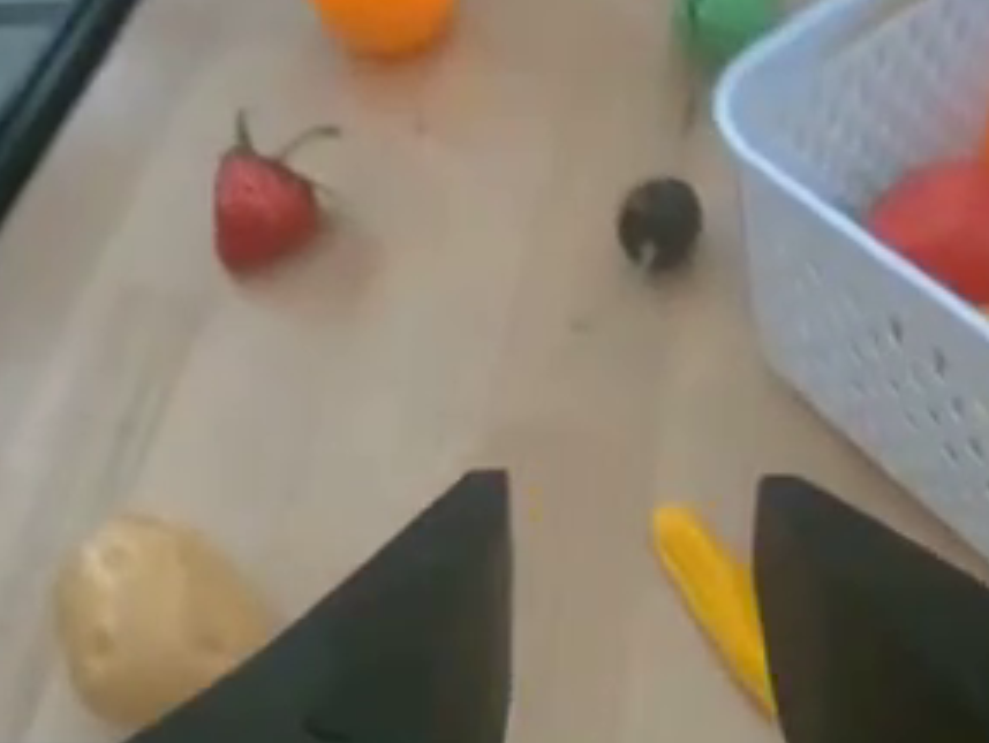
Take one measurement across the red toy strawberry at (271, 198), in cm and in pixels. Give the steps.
Actual size: about 3.1 cm
Opposite edges: (216, 189), (318, 207)
Size in the image = sqrt((318 - 216)^2 + (207 - 189)^2) = 104 px
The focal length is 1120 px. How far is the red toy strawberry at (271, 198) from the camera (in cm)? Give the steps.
Distance = focal length * actual size / size in the image = 1120 * 3.1 / 104 = 33.4 cm
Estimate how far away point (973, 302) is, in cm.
26.5
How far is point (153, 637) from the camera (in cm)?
24.0
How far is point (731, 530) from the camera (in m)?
0.273
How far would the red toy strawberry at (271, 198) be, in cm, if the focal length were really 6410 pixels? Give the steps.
Distance = focal length * actual size / size in the image = 6410 * 3.1 / 104 = 191.1 cm
